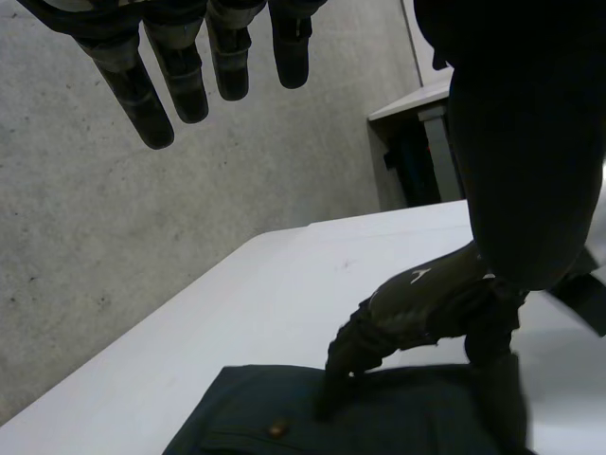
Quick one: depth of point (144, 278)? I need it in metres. 0.743 m
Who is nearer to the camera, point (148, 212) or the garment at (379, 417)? the garment at (379, 417)
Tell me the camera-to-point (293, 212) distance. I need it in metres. 1.184 m
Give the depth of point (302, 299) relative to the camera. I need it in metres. 0.564 m
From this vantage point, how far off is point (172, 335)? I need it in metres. 0.609 m
